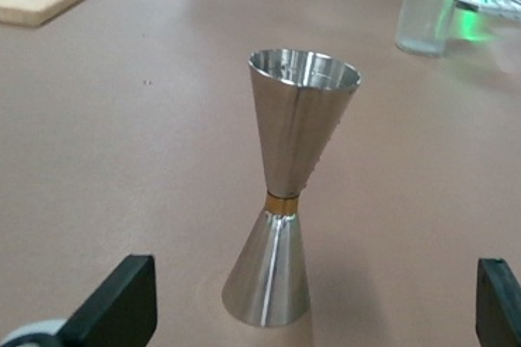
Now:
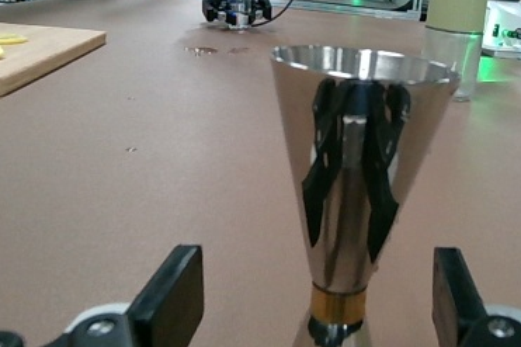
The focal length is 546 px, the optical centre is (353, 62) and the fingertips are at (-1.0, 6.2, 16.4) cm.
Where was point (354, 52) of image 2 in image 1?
[303, 54]
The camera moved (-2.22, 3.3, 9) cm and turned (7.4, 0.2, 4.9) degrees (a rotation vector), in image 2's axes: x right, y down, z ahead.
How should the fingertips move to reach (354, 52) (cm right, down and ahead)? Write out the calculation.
Same point in image 1: (303, 54)
Lens distortion: small
Corrected for the turn = (303, 54) rotated by (-7.4, -0.2, -4.9) degrees = (303, 129)
Disparity in y = 129 − 52 = 77 px
Pixels from centre = 129 − 62 = 67 px
Depth = (focal length × move down − pixels from centre × move ahead) ÷ disparity = (546 × 3.3 − 67 × 9) ÷ 77 = (1801.8 − 603) ÷ 77 = 1198.8 ÷ 77 = 15.6 cm
Right of the camera = (x − centre x) × depth ÷ focal length = (354 − 353) × 15.6 ÷ 546 = 0.0 cm
Down from the camera = (y − centre y) × depth ÷ focal length = (52 − 62) × 15.6 ÷ 546 = -0.3 cm
Offset = (right, down, depth) − fingertips = (0.0, -0.3, 15.6) − (-1.0, 6.2, 16.4) = (1.0, -6.5, -0.8) cm
Between the fingers? no
